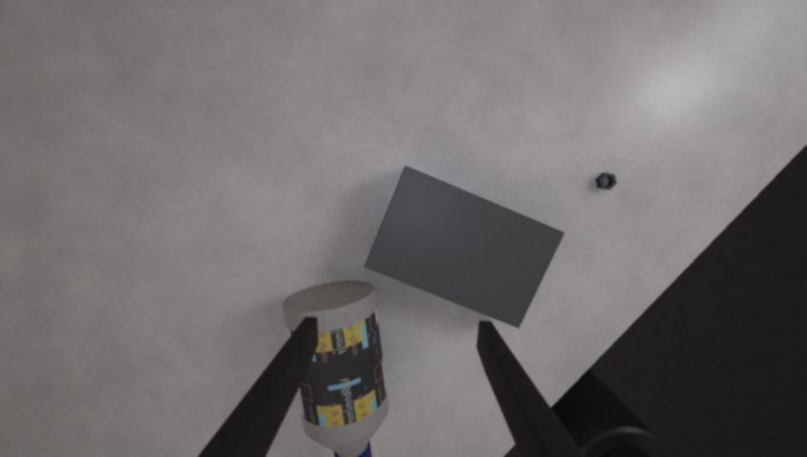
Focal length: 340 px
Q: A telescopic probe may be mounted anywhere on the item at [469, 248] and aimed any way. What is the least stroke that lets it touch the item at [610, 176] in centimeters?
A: 5
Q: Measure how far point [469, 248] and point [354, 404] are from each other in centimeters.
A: 14
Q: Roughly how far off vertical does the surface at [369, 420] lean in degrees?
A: 49
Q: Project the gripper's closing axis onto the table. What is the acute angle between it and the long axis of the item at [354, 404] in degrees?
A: 82
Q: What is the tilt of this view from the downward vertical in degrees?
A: 8
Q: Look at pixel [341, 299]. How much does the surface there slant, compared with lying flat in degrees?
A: 90
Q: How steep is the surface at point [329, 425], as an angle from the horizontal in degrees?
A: 8
